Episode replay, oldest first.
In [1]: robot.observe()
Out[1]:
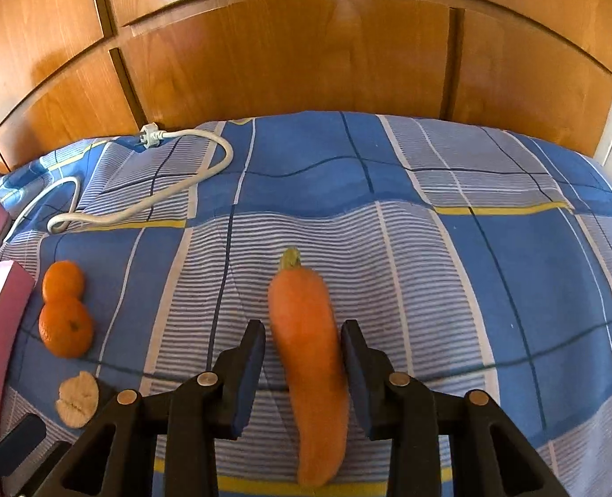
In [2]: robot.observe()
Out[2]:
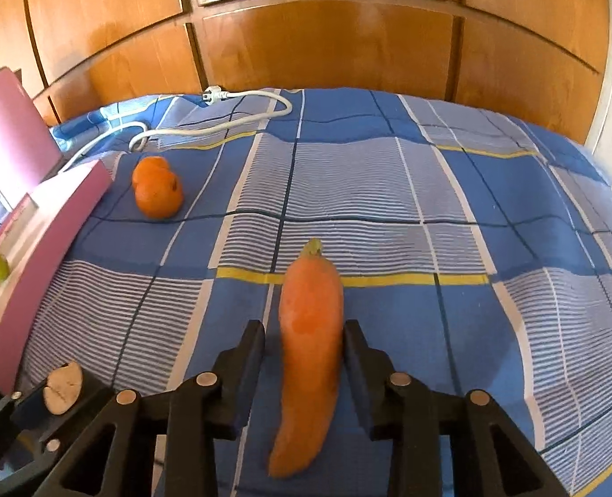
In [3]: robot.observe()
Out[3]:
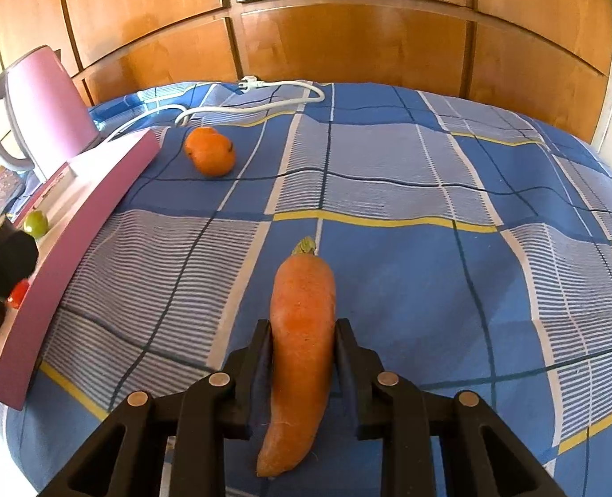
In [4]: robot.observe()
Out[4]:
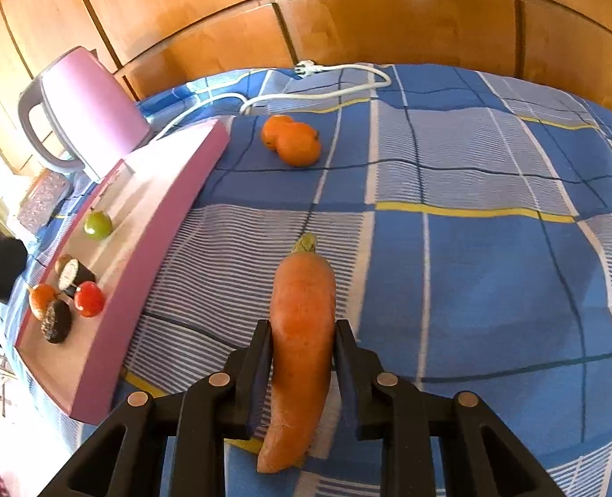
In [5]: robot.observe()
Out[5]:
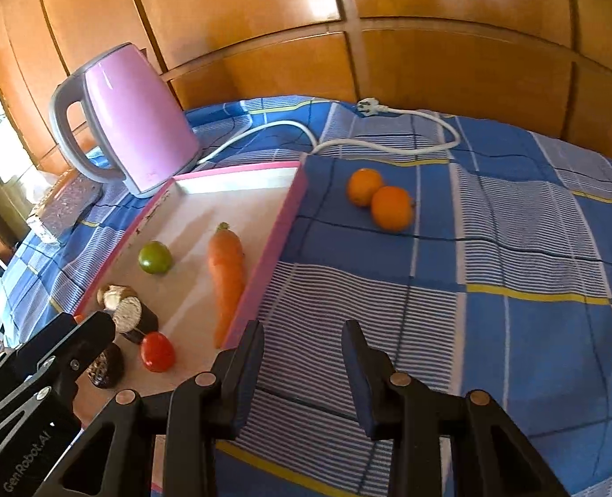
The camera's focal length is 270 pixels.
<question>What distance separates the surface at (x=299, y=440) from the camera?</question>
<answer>13.0 cm.</answer>
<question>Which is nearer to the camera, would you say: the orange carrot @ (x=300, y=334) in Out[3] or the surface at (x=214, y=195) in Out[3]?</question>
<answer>The orange carrot @ (x=300, y=334) in Out[3].</answer>
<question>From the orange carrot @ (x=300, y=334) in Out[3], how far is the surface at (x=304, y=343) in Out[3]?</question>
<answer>0.4 cm.</answer>
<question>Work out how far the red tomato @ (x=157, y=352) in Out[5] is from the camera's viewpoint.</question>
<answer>16.3 cm.</answer>
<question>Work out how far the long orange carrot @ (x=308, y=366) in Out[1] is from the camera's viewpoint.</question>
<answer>9.9 cm.</answer>
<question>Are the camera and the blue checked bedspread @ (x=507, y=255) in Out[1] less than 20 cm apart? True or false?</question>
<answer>True.</answer>
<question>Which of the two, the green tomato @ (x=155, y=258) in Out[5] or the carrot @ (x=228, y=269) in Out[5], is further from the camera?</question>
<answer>The green tomato.</answer>
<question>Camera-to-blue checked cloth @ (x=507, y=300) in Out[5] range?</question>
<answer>16.1 cm.</answer>
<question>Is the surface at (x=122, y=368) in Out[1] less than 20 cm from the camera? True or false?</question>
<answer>True.</answer>
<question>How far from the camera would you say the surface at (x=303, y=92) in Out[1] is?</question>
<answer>27.1 cm.</answer>
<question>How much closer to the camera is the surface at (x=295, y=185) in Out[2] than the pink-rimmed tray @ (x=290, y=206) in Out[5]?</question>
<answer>4.1 cm.</answer>
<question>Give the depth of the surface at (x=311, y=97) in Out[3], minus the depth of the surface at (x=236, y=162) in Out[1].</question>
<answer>10.9 cm.</answer>
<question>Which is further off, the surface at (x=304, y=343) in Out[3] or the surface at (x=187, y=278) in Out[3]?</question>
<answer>The surface at (x=187, y=278) in Out[3].</answer>
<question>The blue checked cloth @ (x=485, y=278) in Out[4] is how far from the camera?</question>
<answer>12.8 cm.</answer>
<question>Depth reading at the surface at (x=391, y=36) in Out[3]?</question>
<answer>31.6 cm.</answer>
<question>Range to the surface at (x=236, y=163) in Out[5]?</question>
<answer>34.1 cm.</answer>
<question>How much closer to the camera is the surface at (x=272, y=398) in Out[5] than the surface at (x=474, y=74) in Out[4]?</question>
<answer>12.5 cm.</answer>
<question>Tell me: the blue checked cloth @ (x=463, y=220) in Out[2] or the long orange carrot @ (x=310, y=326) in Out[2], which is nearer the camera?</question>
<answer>The long orange carrot.</answer>
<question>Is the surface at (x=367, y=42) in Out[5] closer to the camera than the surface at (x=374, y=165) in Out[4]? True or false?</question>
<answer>False.</answer>
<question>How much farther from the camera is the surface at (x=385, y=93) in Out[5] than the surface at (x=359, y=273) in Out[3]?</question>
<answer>23.3 cm.</answer>
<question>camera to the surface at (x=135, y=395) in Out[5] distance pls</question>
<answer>6.3 cm.</answer>
